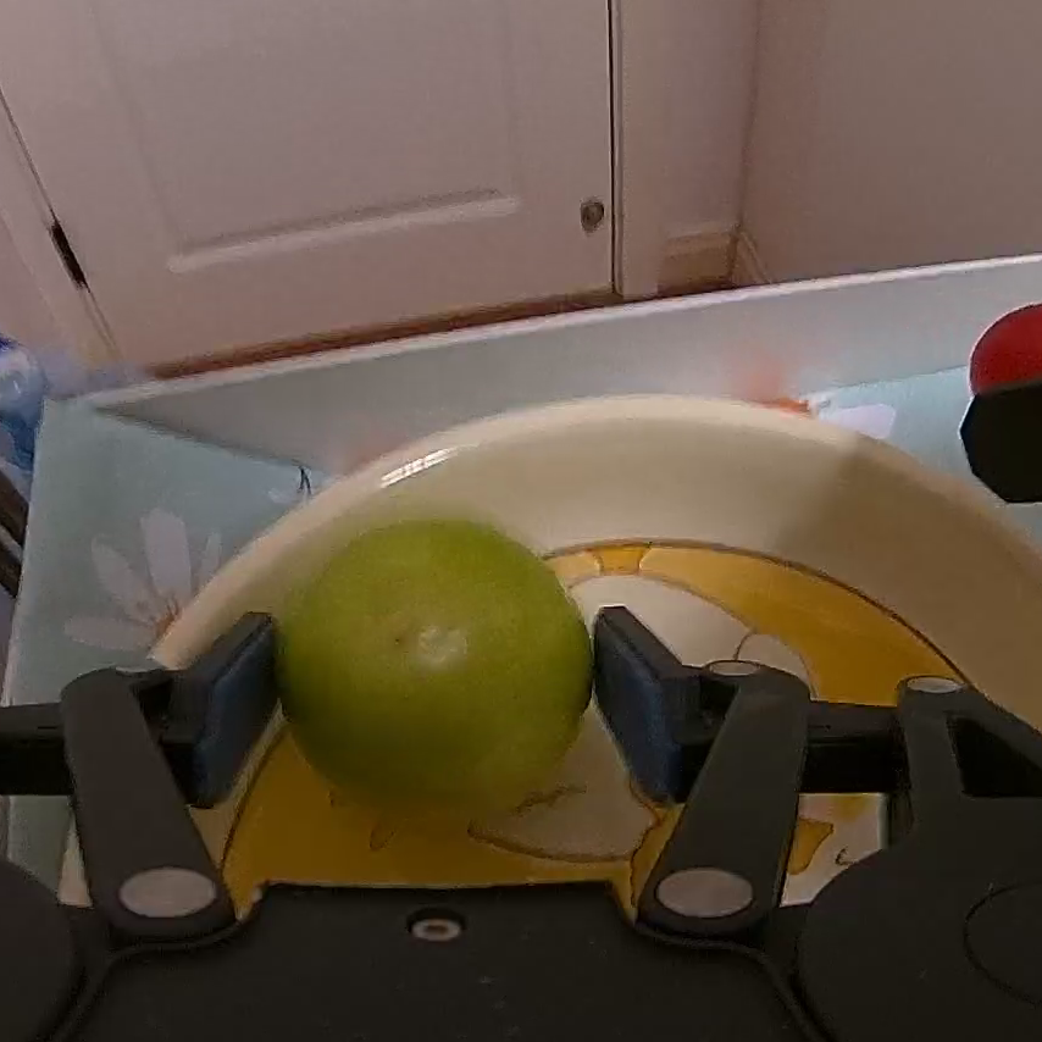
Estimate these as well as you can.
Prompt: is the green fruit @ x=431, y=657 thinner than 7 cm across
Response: yes

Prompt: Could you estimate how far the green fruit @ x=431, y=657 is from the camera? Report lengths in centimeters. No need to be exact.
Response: 12

